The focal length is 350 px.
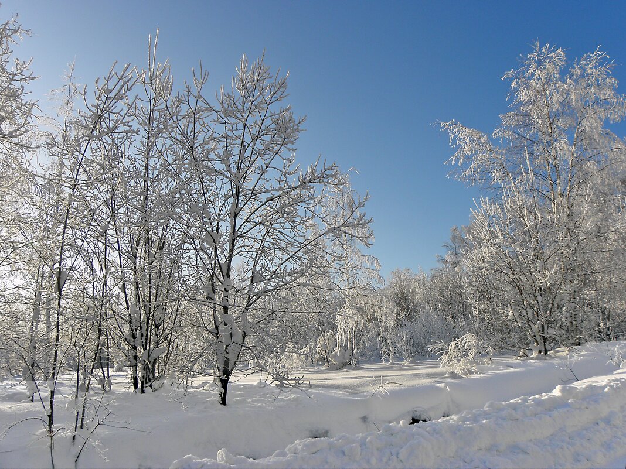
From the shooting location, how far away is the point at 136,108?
16.9 feet

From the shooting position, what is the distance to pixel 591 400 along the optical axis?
4.05 metres

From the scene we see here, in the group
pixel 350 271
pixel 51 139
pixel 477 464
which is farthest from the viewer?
pixel 350 271

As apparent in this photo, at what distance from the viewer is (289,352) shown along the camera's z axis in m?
4.29

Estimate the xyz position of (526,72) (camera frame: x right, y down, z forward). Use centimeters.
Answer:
(750, -568, 1223)

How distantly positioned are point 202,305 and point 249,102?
2828 mm

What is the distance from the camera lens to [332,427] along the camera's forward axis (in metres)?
3.83

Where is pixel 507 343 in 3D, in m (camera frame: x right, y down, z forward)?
(5.44, 3.06, 9.73)

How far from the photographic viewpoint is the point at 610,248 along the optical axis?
1184 centimetres

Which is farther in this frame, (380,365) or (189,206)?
(380,365)

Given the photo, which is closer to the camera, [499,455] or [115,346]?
[499,455]

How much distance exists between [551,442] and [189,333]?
4.44 metres

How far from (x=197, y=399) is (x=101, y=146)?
134 inches

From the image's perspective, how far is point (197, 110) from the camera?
475 cm

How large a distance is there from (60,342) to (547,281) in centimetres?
933

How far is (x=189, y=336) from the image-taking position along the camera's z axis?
5.18 metres

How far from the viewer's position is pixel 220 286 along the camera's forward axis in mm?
3861

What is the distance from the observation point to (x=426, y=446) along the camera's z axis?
2846 mm

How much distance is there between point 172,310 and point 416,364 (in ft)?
22.1

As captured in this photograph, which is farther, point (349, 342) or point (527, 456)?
point (349, 342)

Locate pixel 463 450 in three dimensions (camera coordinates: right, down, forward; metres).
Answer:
(1.28, 1.83, 2.95)

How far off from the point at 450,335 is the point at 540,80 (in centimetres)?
1001

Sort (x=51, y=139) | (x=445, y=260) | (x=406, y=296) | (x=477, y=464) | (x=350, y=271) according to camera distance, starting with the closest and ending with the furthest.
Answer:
1. (x=477, y=464)
2. (x=51, y=139)
3. (x=350, y=271)
4. (x=406, y=296)
5. (x=445, y=260)
